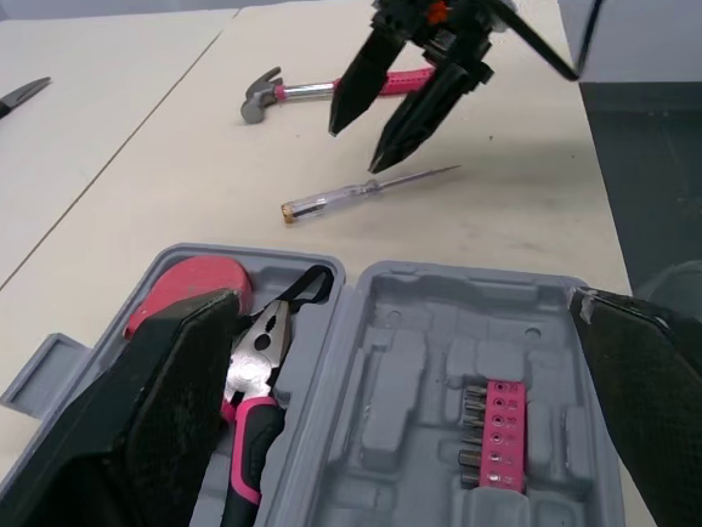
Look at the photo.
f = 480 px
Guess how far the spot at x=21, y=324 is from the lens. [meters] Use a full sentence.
The depth of the spot at x=21, y=324 is 0.299 meters.
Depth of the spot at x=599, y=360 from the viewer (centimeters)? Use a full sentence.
The distance from the camera to the spot at x=599, y=360 is 9.0 centimeters.
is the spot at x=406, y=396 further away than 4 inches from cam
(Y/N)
Y
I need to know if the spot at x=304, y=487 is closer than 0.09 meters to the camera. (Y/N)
N
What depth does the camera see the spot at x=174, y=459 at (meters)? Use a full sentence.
From the viewpoint of this photo, the spot at x=174, y=459 is 0.069 meters away.
